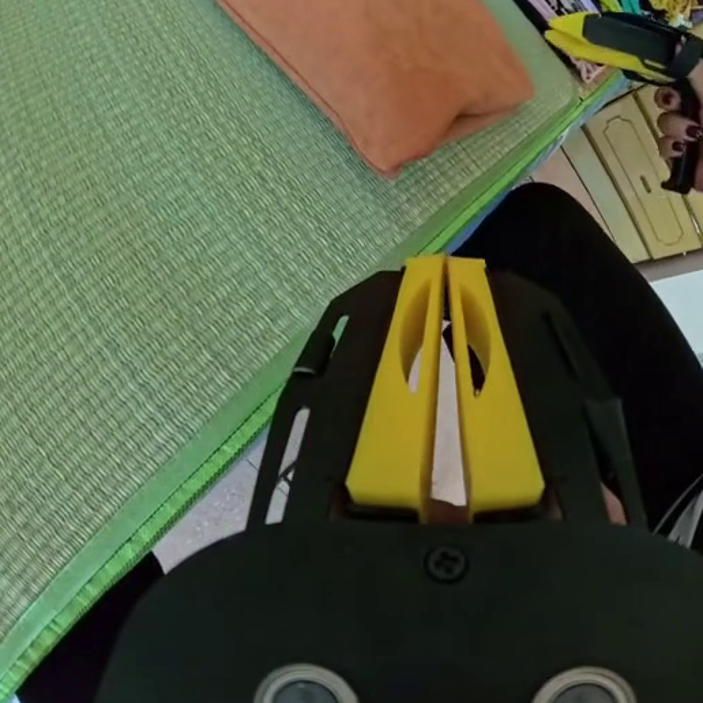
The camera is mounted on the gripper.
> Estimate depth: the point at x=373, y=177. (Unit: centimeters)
roughly 33 centimeters
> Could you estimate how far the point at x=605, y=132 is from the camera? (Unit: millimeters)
roughly 1294 millimeters
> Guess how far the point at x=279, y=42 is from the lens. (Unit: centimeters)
roughly 28 centimeters
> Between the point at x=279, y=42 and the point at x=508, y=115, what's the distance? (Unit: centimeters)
roughly 32 centimeters
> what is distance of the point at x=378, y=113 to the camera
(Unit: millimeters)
roughly 317 millimeters
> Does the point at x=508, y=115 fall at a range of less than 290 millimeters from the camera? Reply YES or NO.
NO
